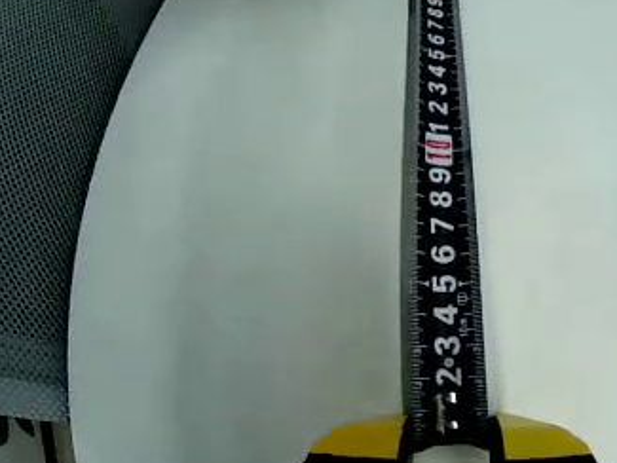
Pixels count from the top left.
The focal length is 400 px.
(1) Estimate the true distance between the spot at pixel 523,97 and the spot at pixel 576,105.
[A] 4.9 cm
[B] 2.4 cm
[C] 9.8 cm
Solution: [B] 2.4 cm
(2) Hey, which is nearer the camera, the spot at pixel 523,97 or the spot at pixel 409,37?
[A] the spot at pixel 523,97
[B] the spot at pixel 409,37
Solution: [A] the spot at pixel 523,97
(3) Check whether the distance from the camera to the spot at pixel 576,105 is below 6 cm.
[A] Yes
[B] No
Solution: [B] No
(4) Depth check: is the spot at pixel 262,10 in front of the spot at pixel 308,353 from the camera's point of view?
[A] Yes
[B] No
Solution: [B] No
